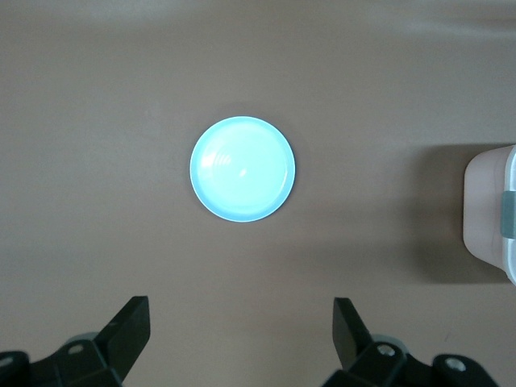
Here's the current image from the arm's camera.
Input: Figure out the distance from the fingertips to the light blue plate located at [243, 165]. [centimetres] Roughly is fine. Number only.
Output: 41
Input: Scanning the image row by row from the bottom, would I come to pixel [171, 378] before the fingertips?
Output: yes
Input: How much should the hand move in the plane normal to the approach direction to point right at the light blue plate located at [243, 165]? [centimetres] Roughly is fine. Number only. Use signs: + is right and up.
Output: (-2, 8)
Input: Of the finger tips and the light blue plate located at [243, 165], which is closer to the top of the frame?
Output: the light blue plate located at [243, 165]
